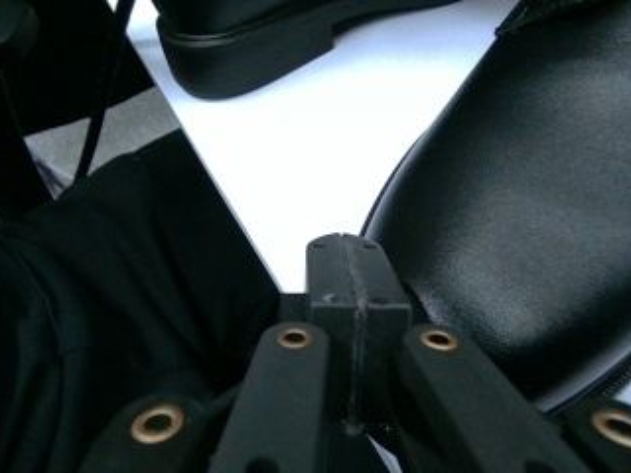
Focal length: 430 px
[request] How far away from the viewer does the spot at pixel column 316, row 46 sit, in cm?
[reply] 25.4
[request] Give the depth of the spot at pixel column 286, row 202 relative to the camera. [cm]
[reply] 19.8
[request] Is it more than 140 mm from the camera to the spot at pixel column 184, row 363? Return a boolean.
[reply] true
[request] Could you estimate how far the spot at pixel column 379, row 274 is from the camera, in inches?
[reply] 3.4
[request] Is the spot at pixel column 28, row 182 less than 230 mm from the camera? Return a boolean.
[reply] false
